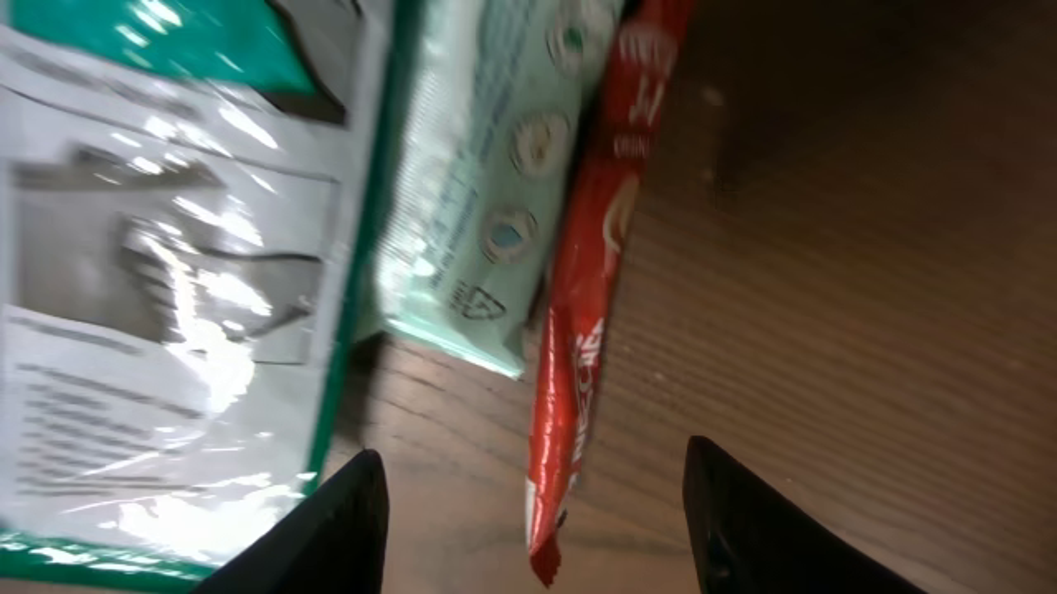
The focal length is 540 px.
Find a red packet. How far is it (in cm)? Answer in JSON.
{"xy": [651, 33], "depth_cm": 9.9}
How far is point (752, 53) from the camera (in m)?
0.121
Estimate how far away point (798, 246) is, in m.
0.139
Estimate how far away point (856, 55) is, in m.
0.120
